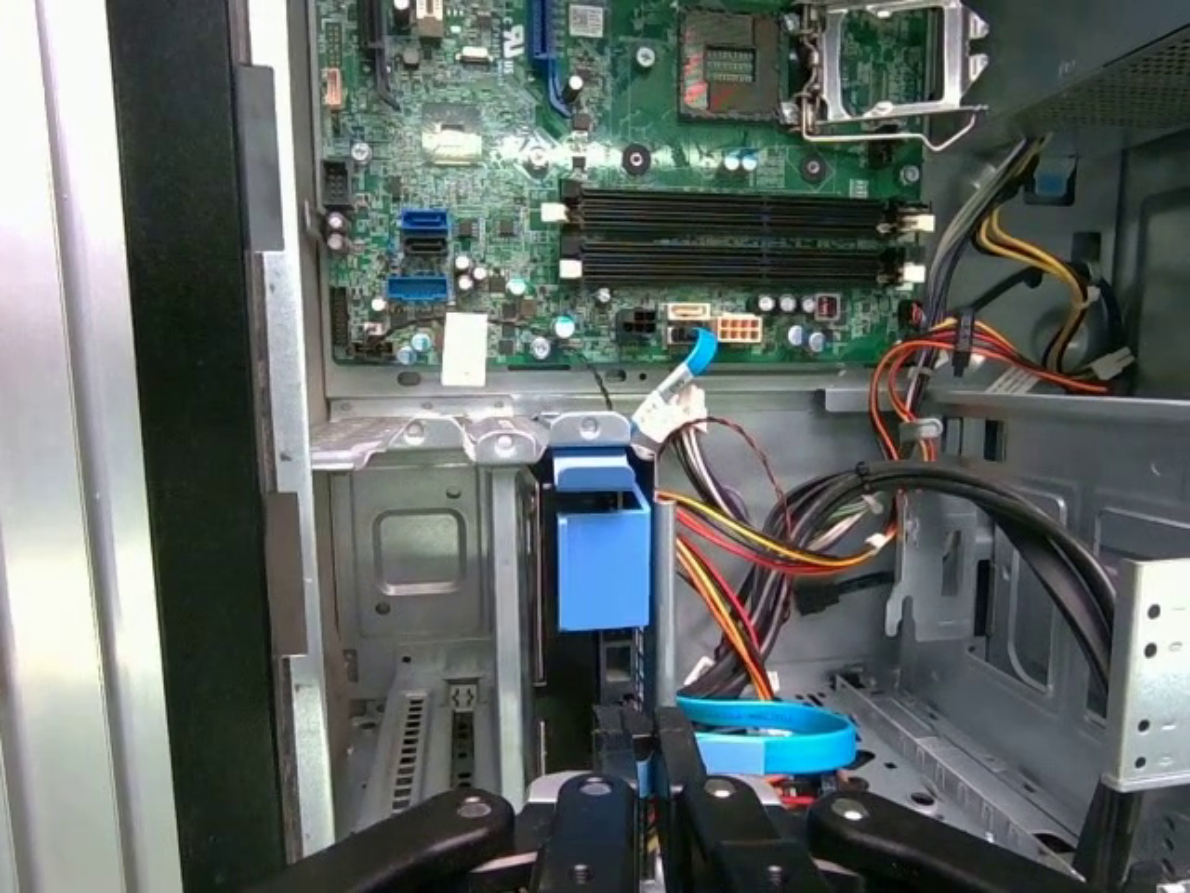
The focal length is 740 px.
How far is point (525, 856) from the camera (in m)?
0.101
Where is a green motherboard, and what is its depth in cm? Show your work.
Pixel: (571, 172)
Edges: (320, 184), (917, 184)
Span in pixels = 917 - 320 = 597 px
True span ~ 24.3 cm
Depth = focal length * true span / span in pixels = 740 * 24.3 / 597 = 30.1 cm
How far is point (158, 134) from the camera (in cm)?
12.3
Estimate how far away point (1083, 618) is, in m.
0.220
